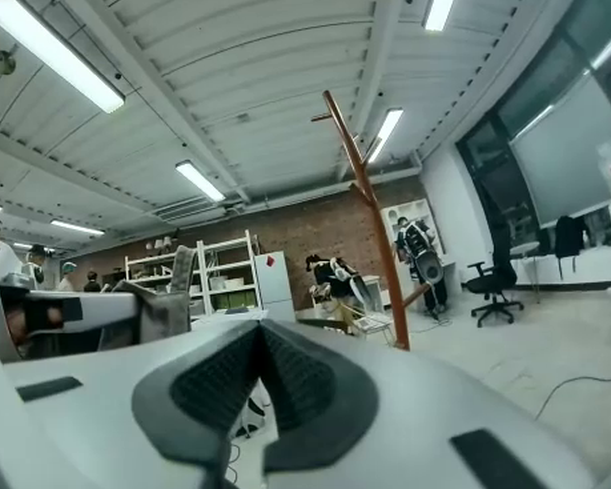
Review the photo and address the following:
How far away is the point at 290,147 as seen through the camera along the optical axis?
2620mm

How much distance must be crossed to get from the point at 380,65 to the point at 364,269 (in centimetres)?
315.3

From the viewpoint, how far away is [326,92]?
56.6 centimetres

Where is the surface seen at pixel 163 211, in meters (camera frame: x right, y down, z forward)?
(-2.692, -0.598, 3.181)

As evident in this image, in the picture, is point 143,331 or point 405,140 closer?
point 143,331

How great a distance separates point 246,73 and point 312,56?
595mm

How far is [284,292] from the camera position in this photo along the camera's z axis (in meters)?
3.23

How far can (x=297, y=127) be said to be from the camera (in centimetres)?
224.0

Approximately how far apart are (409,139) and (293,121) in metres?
2.29

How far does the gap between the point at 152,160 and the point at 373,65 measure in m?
2.70

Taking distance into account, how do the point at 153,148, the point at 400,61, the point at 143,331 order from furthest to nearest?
the point at 153,148
the point at 400,61
the point at 143,331

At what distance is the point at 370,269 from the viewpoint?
3.79 metres

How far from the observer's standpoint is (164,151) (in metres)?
1.86

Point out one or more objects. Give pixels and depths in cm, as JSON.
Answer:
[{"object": "tilted coat rack", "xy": [378, 232], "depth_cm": 52.4}]

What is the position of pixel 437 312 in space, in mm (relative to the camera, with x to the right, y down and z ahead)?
(1895, 979, 2702)

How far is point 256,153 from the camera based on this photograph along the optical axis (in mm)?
2542

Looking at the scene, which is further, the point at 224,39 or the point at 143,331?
the point at 224,39

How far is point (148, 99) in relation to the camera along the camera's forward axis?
1139 millimetres
